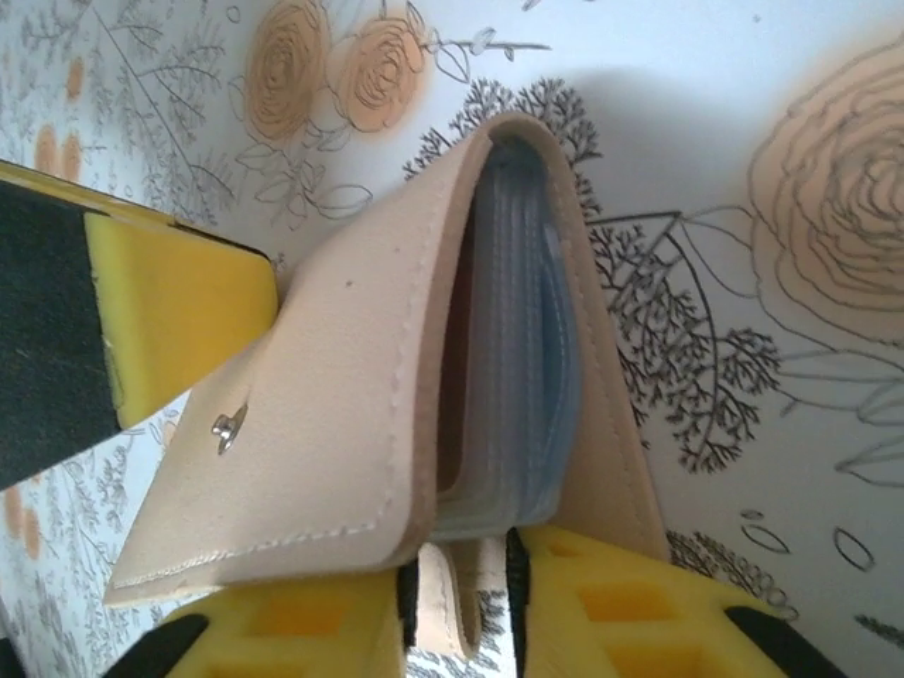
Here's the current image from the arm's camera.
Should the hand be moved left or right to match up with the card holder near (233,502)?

left

